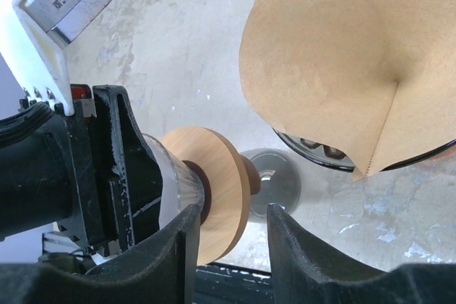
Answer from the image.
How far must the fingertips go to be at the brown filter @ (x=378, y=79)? 11.6 centimeters
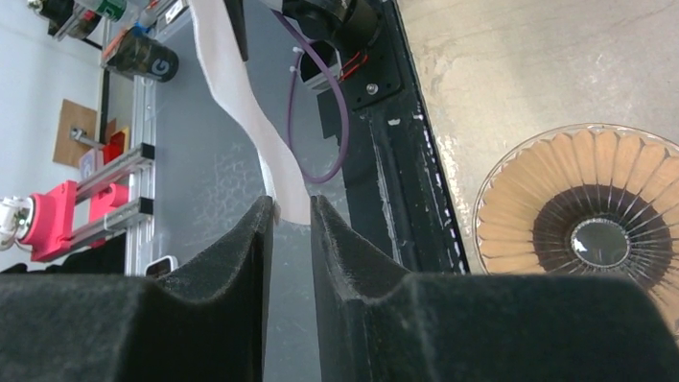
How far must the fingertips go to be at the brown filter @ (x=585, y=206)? 18.2 centimeters
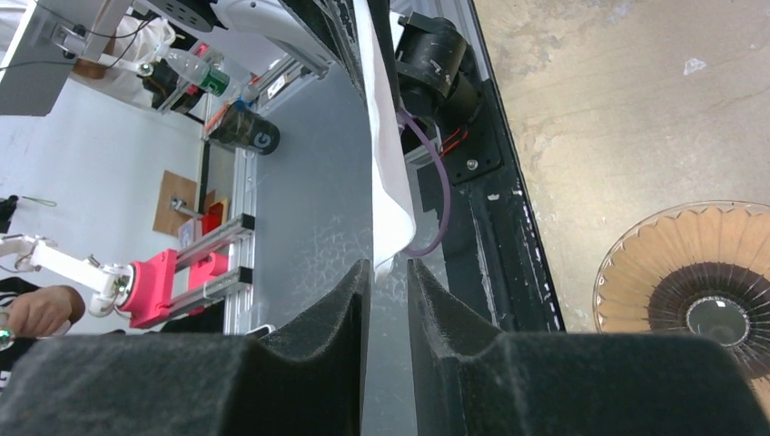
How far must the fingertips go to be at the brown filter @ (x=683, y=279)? 17.7 centimeters
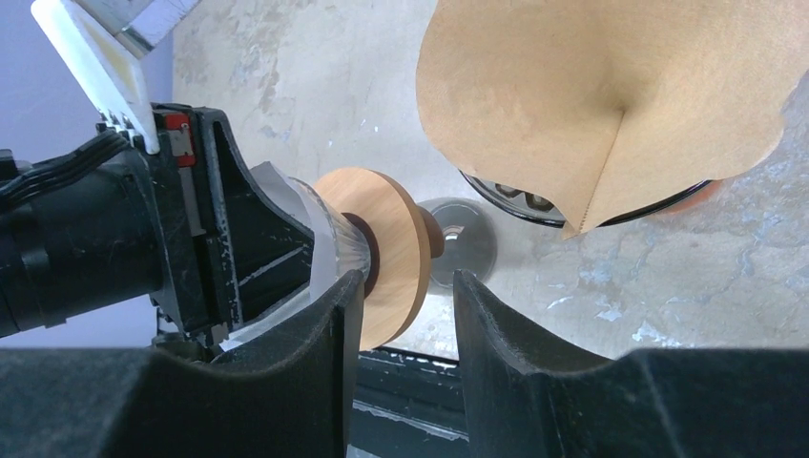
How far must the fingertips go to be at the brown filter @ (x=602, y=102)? 12.0 centimeters
